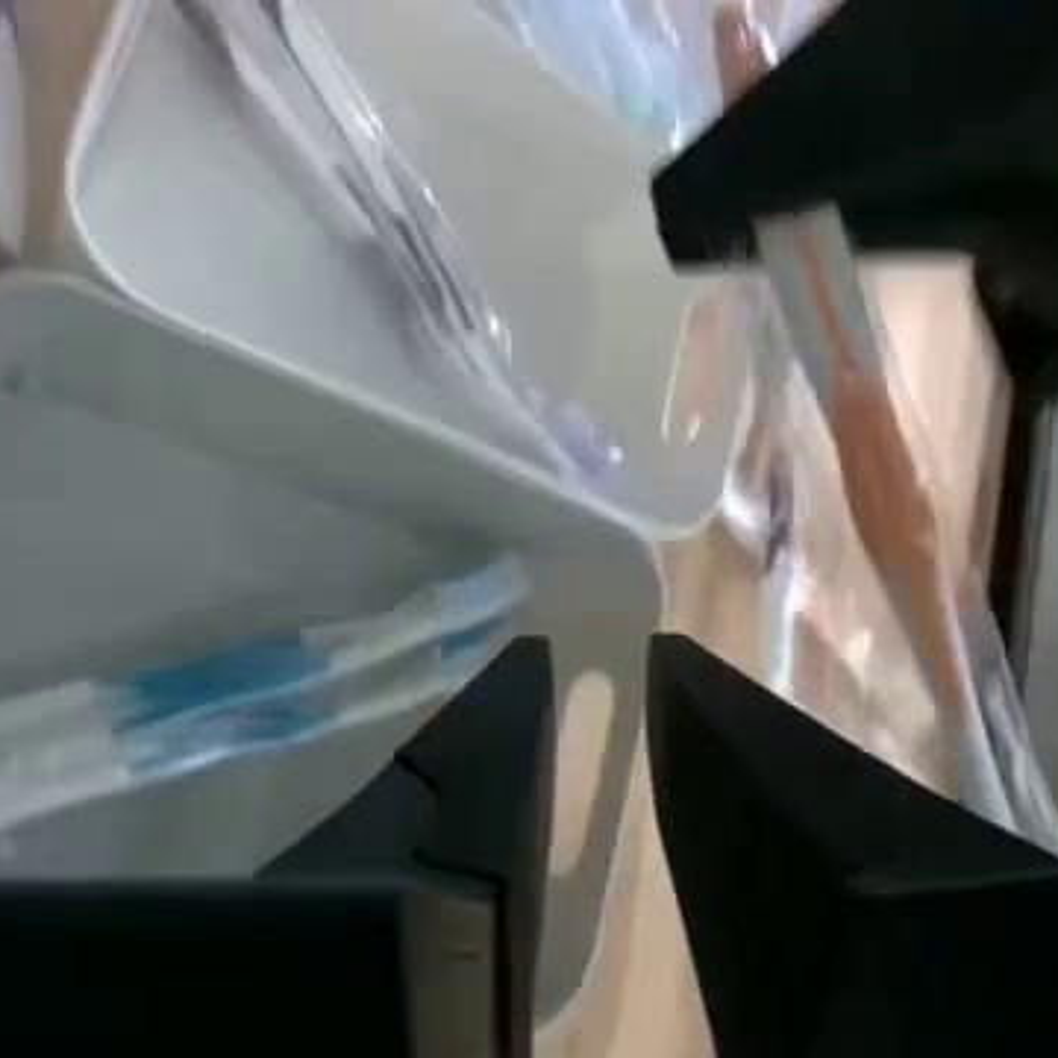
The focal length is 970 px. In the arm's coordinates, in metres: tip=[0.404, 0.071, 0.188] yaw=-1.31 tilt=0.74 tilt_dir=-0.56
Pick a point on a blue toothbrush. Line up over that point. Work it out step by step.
Blue toothbrush: at (180, 695)
Where the gripper would land: (190, 654)
Error right in the picture ≈ -0.005 m
Error up in the picture ≈ -0.010 m
Picture right, in the arm's axes = (cos(yaw), sin(yaw)) = (cos(-1.31), sin(-1.31)) = (0.258, -0.966)
Picture up, in the arm's axes = (-sin(yaw), cos(yaw)) = (0.966, 0.258)
Move = error right · picture right + error up · picture up = -0.005 · (0.258, -0.966) + (-0.010) · (0.966, 0.258) = (-0.011, 0.002) m
Goal = tip + move = (0.404, 0.071) + (-0.011, 0.002) = (0.393, 0.073) m
Distance to move = √((-0.011)² + 0.002²) = 0.011 m
Lined up to begin with (within 0.02 m)? 0.011 < 0.02, so yes
